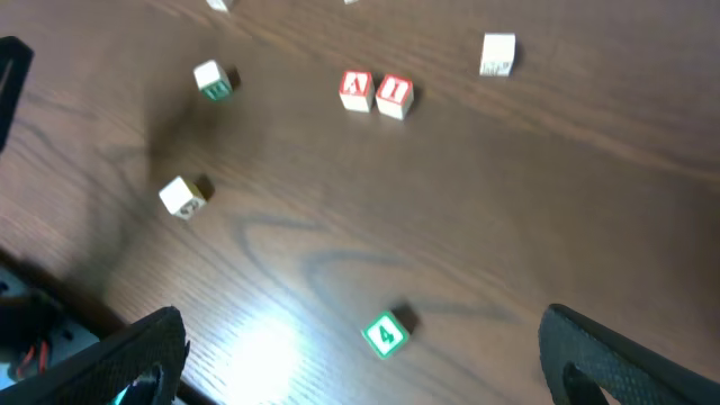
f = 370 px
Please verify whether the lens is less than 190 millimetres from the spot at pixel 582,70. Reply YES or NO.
NO

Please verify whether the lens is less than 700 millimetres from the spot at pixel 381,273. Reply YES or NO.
YES

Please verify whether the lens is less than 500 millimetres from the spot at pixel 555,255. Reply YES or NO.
YES

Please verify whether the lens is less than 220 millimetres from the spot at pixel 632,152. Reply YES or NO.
NO

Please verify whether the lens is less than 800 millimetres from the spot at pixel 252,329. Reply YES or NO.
YES

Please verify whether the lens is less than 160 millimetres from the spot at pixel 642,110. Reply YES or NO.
NO

